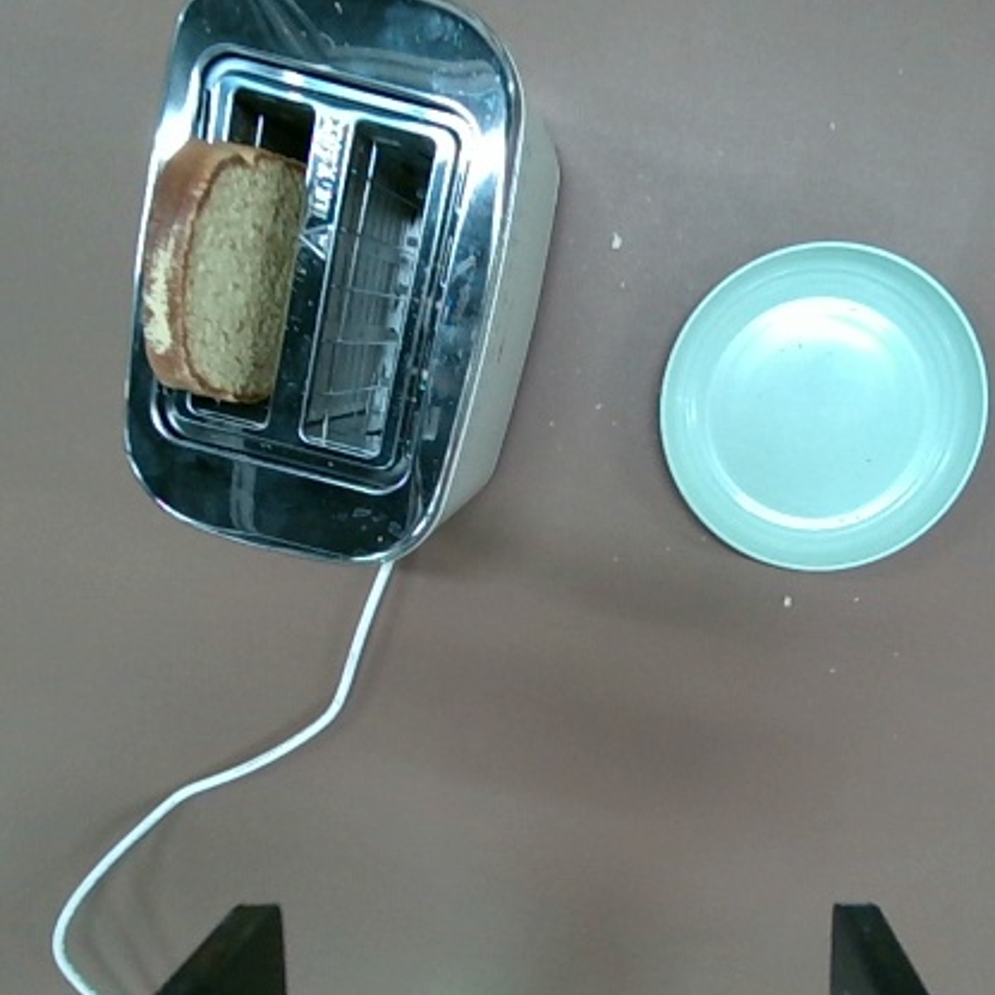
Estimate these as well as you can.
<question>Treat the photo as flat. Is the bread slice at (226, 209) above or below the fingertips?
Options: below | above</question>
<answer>above</answer>
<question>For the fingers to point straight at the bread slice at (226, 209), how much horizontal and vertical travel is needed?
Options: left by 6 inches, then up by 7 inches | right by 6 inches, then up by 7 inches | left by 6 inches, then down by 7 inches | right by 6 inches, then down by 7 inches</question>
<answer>left by 6 inches, then up by 7 inches</answer>
